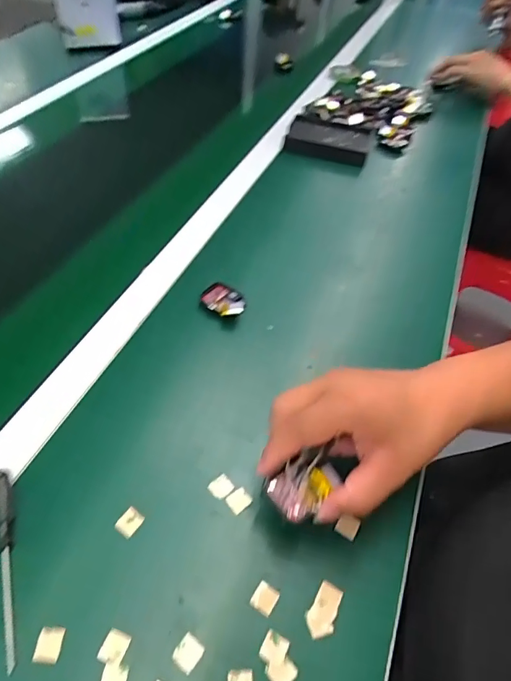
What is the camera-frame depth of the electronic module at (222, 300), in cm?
47.4
